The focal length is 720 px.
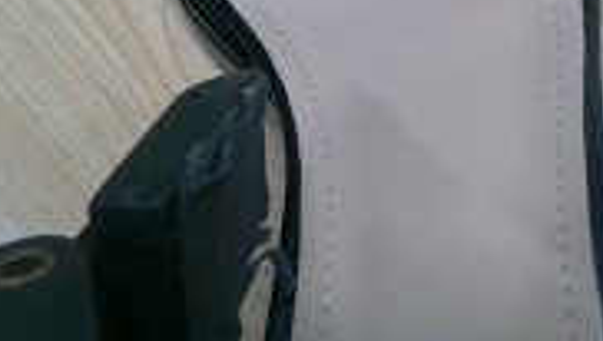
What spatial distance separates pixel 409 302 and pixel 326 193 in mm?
18

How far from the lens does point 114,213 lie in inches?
2.78

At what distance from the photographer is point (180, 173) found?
0.243 feet

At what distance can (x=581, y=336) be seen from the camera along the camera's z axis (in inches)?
3.45

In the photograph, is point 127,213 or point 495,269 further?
point 495,269

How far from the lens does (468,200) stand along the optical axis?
0.311 ft

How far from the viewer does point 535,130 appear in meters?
0.10

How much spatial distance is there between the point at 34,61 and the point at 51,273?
0.10m

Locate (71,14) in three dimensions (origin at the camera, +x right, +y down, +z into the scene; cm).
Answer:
(-4.7, -3.3, 15.5)

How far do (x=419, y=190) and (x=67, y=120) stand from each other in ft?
0.27

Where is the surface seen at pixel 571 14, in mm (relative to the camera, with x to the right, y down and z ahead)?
(43, -24, 108)

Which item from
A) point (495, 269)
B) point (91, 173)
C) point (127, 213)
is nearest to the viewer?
point (127, 213)

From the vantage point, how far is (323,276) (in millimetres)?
97

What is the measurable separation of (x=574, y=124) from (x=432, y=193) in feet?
0.09

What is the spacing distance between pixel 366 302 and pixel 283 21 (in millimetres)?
47

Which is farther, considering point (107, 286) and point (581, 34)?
point (581, 34)

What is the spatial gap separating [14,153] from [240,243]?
0.262 ft

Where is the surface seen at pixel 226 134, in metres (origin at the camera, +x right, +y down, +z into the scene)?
(-0.008, -0.004, 0.084)

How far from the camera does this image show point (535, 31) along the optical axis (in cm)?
10.7

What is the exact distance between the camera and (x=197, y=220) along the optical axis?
0.250 ft

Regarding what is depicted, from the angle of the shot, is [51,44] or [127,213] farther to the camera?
[51,44]

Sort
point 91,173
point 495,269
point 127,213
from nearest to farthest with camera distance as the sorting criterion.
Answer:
point 127,213 → point 495,269 → point 91,173

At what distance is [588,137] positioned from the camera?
106 mm
